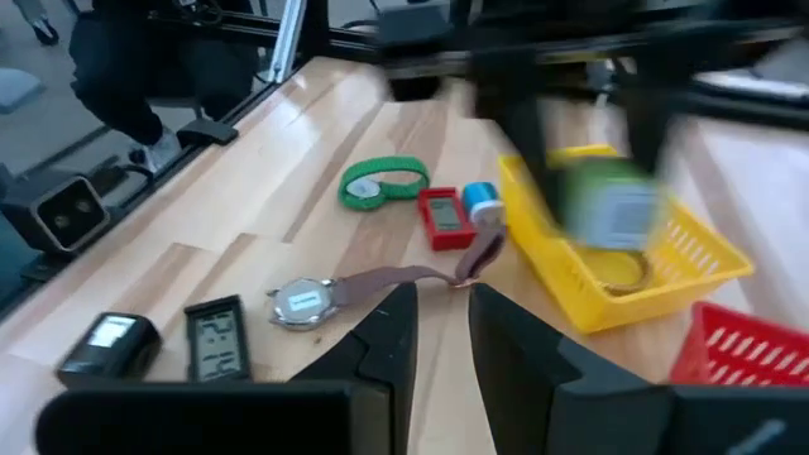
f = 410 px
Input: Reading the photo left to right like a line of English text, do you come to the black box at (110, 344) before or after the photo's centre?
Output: before
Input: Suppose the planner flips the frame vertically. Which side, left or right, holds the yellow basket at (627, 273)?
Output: right
